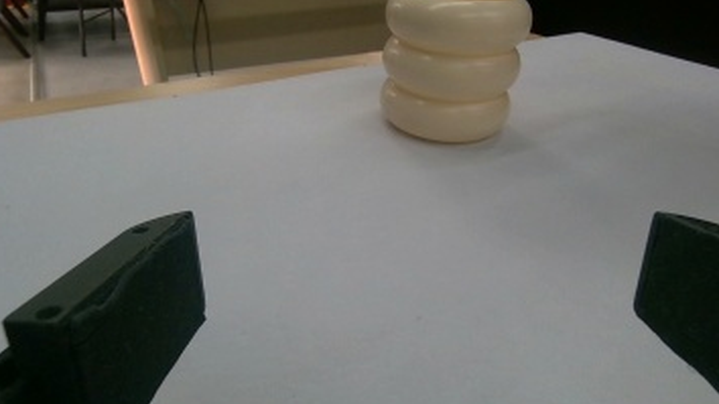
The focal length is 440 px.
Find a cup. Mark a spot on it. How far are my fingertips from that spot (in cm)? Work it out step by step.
Where the fingertips would meet: at (411, 227), depth ≈ 11.2 cm
Cup: at (455, 63), depth ≈ 29.7 cm
Ahead = object depth - fingertip depth = 29.7 - 11.2 = 18.5 cm
Right of the fingertips ≈ 4.7 cm
Down from the fingertips ≈ -10.7 cm
Distance = √(ahead² + right² + down²) = √(18.5² + 4.7² + (-10.7)²) = 21.9 cm
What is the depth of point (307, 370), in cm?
17.0
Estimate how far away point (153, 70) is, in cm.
149.3
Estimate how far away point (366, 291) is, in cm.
20.6
